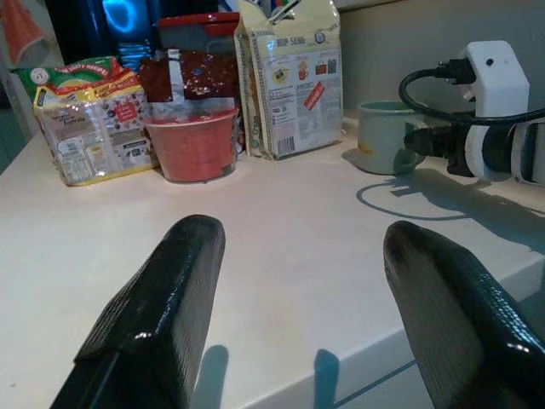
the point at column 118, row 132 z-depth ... 506 millimeters
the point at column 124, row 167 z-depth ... 526 millimeters
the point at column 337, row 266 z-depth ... 275 millimeters
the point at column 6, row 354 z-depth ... 218 millimeters
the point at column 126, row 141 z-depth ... 516 millimeters
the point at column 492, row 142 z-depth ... 286 millimeters
